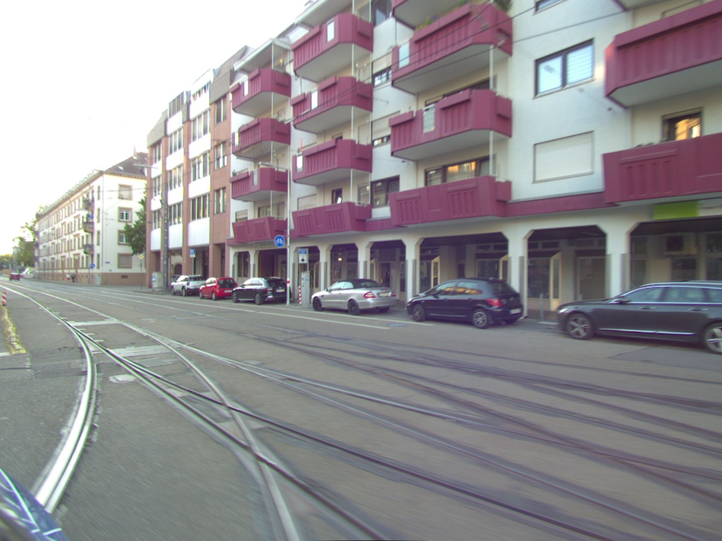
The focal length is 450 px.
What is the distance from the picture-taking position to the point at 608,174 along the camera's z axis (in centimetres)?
1171

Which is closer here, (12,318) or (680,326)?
(680,326)

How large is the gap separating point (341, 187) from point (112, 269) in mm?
52487

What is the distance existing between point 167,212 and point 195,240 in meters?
3.62

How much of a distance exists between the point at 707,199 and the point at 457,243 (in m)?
10.6

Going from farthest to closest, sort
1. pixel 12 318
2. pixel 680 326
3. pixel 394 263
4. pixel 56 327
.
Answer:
1. pixel 394 263
2. pixel 12 318
3. pixel 56 327
4. pixel 680 326

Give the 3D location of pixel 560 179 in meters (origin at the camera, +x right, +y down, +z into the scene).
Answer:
(6.30, -2.81, 14.07)

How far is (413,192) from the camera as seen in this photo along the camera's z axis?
55.5 feet

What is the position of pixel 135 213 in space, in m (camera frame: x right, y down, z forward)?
(-32.04, -7.99, 64.94)

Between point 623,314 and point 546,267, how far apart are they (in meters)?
8.13

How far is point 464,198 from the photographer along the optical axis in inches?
603

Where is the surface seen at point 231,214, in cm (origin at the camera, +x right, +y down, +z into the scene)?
(-929, -394, 3263)

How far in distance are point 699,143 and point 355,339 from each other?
9.13 meters

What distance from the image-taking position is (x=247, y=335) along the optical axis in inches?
459

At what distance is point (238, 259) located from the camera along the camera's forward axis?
33106mm

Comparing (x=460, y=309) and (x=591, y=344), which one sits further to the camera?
(x=460, y=309)

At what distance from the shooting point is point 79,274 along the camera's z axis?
76.5 metres

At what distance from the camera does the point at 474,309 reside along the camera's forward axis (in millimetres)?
13806

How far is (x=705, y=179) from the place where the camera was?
10.2 metres

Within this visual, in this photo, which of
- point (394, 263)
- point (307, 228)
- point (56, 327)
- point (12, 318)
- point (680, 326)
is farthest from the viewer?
point (394, 263)

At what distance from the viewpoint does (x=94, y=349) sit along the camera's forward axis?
9.61m

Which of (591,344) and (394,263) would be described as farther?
(394,263)

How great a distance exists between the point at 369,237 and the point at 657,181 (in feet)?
40.3
